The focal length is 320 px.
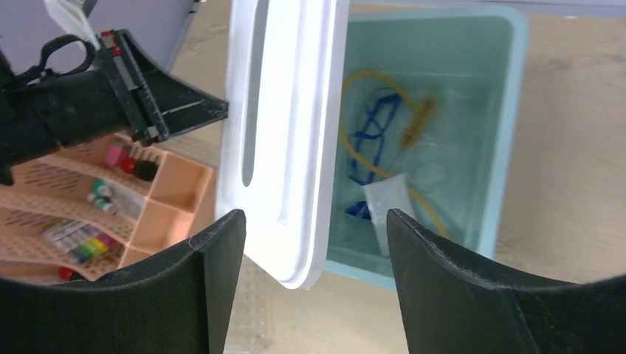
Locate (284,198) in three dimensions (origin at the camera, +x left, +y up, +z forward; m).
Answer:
(0.023, -0.010, 0.212)

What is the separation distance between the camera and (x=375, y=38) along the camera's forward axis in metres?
0.397

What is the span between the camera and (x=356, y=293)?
1.450 feet

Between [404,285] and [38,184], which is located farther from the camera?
[38,184]

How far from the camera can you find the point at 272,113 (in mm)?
235

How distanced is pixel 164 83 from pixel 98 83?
54 millimetres

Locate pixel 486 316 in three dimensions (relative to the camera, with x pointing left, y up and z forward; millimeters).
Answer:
(-32, -26, 61)

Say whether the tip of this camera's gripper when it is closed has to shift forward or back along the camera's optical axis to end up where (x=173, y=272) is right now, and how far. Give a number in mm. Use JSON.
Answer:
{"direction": "back", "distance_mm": 73}

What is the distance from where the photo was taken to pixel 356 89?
0.479 meters

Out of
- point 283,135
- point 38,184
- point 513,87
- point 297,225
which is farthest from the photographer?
point 38,184

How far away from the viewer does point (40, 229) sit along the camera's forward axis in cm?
59.6

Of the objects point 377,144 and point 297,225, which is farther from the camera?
point 377,144

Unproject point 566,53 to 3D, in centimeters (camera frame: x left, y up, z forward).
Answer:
(-31.9, 16.6, 40.8)

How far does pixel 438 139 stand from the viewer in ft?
1.441

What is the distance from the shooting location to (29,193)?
1.879 ft

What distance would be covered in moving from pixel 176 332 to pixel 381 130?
0.420 metres

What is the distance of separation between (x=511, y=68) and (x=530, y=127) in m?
0.149

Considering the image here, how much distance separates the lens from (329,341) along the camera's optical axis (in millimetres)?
440

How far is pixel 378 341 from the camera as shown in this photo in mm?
418

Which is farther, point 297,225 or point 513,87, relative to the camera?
point 513,87

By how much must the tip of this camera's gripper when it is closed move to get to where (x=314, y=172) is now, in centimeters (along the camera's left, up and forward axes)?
(0.1, 2.1, 4.0)

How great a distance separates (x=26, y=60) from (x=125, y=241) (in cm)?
35.7

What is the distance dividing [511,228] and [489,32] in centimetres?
22.8

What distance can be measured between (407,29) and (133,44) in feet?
0.919

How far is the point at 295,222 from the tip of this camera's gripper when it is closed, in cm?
5.1

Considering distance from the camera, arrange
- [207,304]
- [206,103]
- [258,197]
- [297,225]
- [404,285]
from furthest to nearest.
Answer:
[206,103], [258,197], [297,225], [404,285], [207,304]

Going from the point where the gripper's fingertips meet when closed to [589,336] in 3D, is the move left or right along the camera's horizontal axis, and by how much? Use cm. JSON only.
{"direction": "right", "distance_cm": 3.8}
